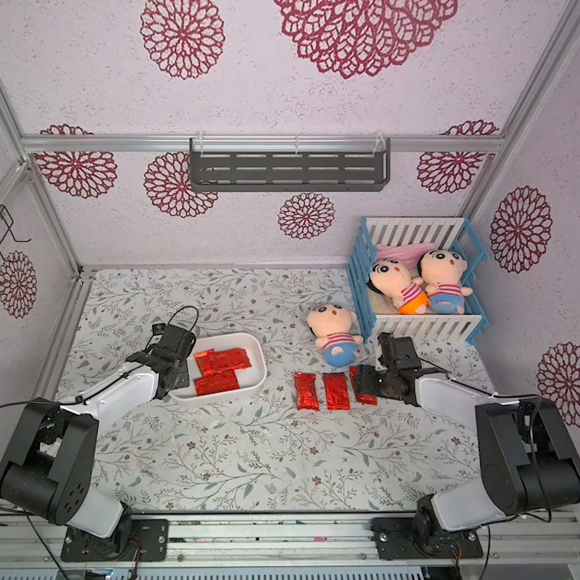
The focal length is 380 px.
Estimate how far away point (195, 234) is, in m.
1.204
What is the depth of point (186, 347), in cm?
76.3
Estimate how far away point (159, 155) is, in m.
0.998
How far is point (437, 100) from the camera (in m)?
0.899
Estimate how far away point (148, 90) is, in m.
0.873
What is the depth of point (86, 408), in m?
0.494
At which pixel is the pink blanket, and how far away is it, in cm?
(409, 255), 111.7 cm
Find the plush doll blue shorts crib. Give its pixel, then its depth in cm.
(442, 271), 102.0 cm
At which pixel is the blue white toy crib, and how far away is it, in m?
(413, 278), 1.054 m
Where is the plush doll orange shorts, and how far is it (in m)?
(393, 279), 1.030 m
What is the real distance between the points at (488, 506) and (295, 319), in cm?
65.8
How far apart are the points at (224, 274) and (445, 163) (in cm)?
69.2
